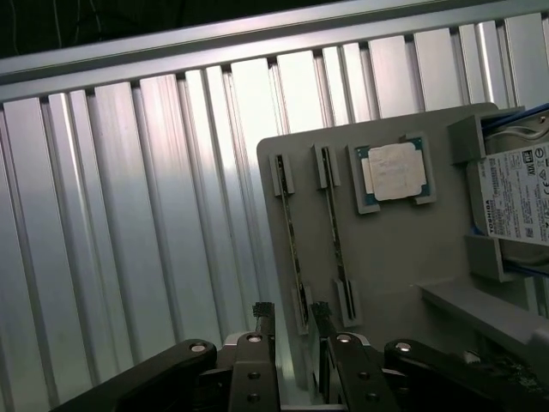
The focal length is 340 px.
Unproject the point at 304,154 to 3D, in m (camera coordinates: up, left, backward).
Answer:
(0.047, -0.025, -0.281)

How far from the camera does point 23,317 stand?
292mm

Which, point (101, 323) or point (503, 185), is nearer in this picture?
point (503, 185)

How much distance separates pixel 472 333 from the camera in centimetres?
28.1

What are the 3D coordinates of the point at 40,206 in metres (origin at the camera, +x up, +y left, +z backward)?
(0.003, 0.202, -0.291)

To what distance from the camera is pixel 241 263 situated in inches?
11.40

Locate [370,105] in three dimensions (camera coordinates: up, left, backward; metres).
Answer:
(0.090, -0.083, -0.288)

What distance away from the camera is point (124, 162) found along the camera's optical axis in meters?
0.290

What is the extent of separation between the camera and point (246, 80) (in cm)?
28.9

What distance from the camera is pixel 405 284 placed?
28.1cm

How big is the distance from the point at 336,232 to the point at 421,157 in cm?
9.0

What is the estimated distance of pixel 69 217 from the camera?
291 mm

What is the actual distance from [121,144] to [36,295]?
151mm

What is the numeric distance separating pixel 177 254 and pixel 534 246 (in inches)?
10.26

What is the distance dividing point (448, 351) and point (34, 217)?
0.372 m

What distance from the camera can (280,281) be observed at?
0.930 ft

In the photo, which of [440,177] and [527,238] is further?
[440,177]

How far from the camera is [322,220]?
280 mm

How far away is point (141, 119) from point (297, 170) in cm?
14.2

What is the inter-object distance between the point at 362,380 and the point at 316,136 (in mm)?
224
